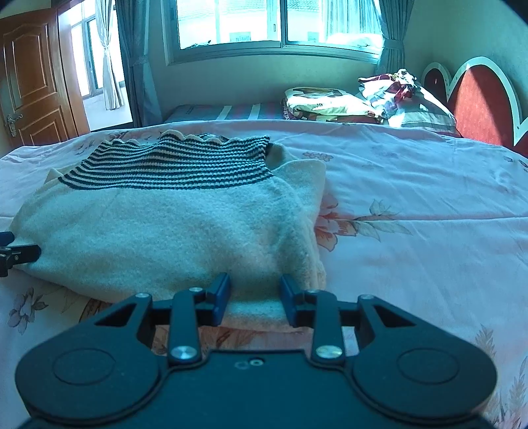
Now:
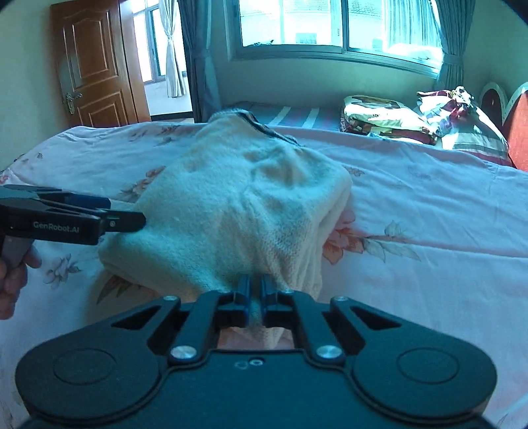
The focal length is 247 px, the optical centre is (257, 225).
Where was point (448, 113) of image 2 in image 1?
[392, 95]
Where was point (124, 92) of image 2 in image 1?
[64, 108]
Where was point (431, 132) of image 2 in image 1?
[376, 115]
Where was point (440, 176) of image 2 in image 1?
[405, 153]
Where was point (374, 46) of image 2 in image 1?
[310, 38]
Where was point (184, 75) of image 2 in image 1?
[121, 85]
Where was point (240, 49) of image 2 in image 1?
[177, 53]
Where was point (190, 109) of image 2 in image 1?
[130, 119]
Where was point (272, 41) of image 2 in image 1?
[209, 42]
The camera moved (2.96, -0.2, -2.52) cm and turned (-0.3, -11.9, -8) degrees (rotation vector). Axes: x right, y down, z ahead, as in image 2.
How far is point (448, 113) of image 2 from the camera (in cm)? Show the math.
Match in image 1: (392, 95)
Lens distortion: too large to triangulate
Depth: about 86.6 cm
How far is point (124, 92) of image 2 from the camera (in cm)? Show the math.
Match in image 1: (64, 108)
Lens distortion: too large to triangulate
Depth: about 190.2 cm
